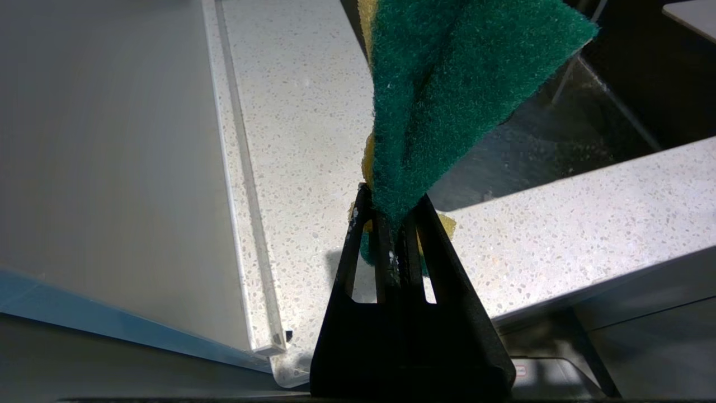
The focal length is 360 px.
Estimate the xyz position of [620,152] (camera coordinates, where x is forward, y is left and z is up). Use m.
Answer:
(0.369, -0.268, 0.055)

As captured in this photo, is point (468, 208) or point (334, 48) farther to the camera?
point (334, 48)

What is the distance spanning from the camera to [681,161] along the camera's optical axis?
346mm

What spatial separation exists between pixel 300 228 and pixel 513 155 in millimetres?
230

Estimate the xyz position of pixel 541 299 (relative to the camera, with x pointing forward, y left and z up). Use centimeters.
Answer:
(29.8, -15.1, -7.7)

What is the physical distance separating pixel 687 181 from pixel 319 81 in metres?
0.383

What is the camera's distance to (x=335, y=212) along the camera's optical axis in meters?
0.340

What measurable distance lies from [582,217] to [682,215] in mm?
87

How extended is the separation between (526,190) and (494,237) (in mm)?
61

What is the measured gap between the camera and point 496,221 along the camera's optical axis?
13.01 inches

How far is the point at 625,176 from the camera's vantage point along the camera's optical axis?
343 millimetres

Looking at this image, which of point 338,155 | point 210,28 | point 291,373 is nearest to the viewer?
point 291,373

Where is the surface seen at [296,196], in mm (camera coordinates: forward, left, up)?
(349, 59, 10)

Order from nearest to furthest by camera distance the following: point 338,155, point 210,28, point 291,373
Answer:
point 291,373 < point 338,155 < point 210,28

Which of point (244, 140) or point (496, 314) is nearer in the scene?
point (496, 314)

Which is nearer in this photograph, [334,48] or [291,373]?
[291,373]

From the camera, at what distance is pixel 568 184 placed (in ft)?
1.125

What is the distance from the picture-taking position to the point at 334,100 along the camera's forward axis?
40.9 centimetres

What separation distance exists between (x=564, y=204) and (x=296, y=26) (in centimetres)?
38.5

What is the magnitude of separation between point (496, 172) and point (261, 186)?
0.768 feet

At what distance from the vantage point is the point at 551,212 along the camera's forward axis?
13.02 inches

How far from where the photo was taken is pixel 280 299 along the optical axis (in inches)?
12.02

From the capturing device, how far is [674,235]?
1.031 ft
